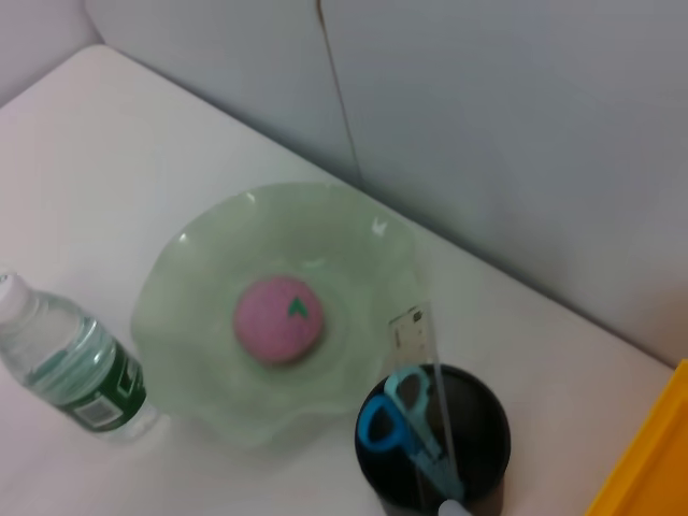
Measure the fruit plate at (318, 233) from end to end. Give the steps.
True span ~ 21.1 cm
Edges: (212, 426), (336, 185)
Span in pixels = sqrt((336 - 212)**2 + (426 - 185)**2) = 271 px
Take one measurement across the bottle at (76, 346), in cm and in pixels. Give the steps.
True span ~ 5.8 cm
Edges: (40, 397), (96, 320)
Span in pixels = sqrt((96 - 40)**2 + (397 - 320)**2) = 95 px
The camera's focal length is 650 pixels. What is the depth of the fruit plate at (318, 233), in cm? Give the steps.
Depth = focal length * true span / span in pixels = 650 * 21.1 / 271 = 50.6 cm
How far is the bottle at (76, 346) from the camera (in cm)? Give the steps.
Depth = focal length * true span / span in pixels = 650 * 5.8 / 95 = 39.7 cm
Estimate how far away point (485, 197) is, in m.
0.48
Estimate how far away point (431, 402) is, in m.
0.37
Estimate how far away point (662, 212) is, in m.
0.37
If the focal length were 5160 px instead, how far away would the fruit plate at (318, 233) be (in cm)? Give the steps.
Depth = focal length * true span / span in pixels = 5160 * 21.1 / 271 = 401.8 cm
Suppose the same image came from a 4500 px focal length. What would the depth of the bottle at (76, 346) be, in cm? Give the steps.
Depth = focal length * true span / span in pixels = 4500 * 5.8 / 95 = 274.7 cm
